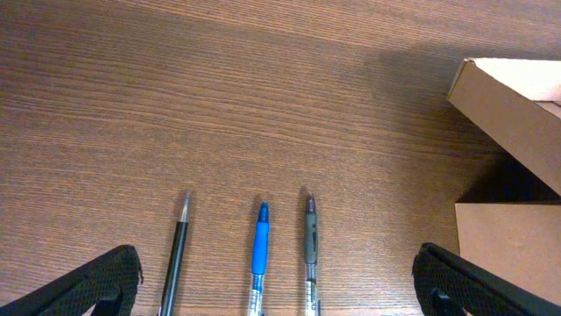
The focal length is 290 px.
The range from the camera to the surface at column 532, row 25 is 12.1 in.
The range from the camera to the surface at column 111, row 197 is 9.1 in.
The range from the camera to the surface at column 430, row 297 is 3.4 in.
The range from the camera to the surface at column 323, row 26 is 10.8 in.
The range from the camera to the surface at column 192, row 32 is 10.1 in.
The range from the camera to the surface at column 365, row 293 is 9.7 in.
